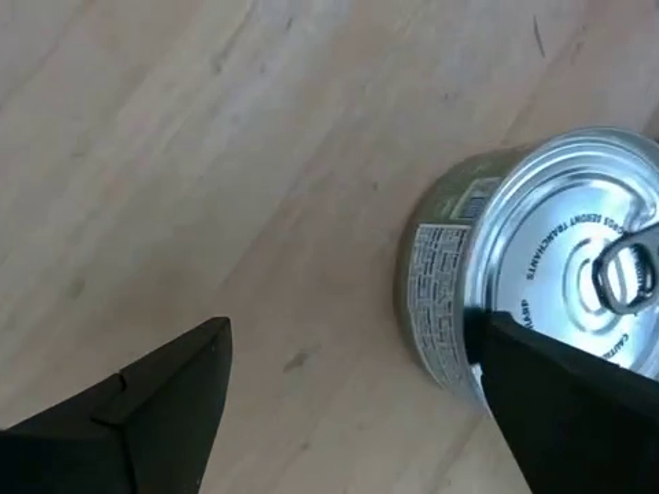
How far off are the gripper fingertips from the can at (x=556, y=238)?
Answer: 56 mm.
